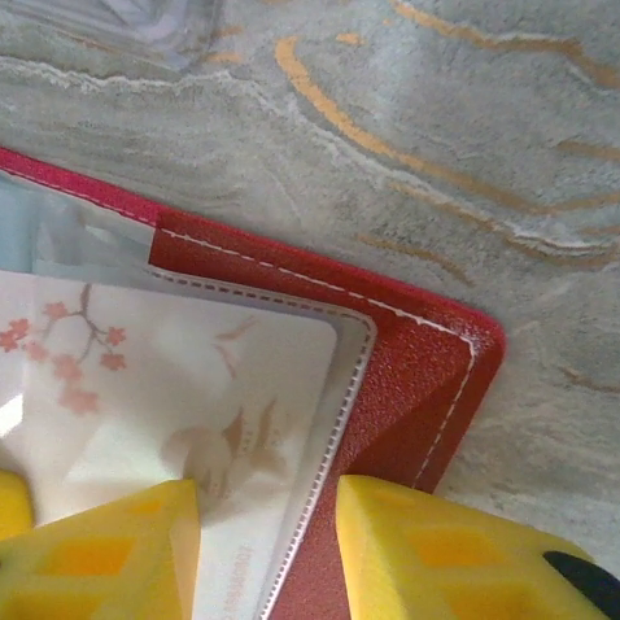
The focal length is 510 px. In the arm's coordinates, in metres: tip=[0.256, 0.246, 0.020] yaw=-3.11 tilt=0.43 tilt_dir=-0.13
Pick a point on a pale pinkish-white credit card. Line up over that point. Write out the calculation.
Pale pinkish-white credit card: at (118, 392)
Where the gripper would land: (272, 501)
Gap right in the image ≈ -0.022 m
Gap up in the image ≈ 0.024 m
Image right, in the arm's axes = (cos(yaw), sin(yaw)) = (cos(-3.11), sin(-3.11)) = (-1.000, -0.032)
Image up, in the arm's axes = (-sin(yaw), cos(yaw)) = (0.032, -1.000)
Move = gap right × image right + gap up × image up = -0.022 × (-1.000, -0.032) + 0.024 × (0.032, -1.000) = (0.023, -0.023) m
New position = tip + move = (0.256, 0.246) + (0.023, -0.023) = (0.279, 0.223) m
Distance to move = √(0.023² + (-0.023)²) = 0.033 m
Lined up before moving (within 0.02 m)? 0.033 ≥ 0.02, so no
